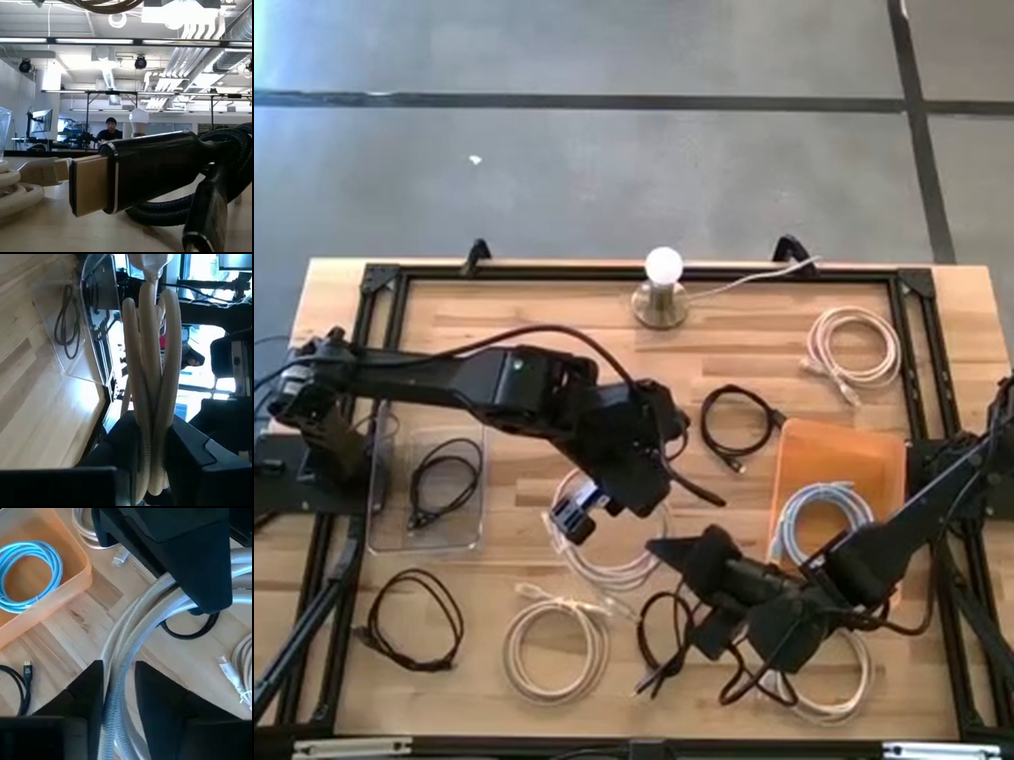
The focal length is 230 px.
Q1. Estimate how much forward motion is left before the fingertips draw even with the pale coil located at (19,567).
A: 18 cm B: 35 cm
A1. B

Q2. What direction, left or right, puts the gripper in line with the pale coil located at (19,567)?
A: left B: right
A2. A

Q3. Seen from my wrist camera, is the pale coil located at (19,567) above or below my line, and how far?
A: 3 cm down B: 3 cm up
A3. B

